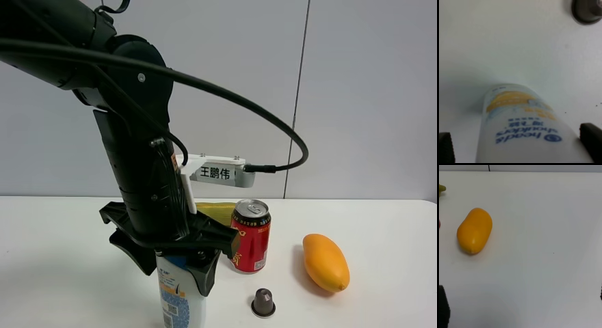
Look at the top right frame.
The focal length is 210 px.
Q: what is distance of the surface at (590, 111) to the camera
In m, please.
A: 0.244 metres.
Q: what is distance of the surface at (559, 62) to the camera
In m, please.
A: 0.225 metres.
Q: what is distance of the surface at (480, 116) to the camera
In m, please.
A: 0.223 metres.
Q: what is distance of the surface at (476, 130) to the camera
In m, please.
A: 0.225 metres.
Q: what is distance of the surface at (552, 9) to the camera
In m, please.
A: 0.212 metres.
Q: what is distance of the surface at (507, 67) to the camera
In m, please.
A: 0.217 metres.
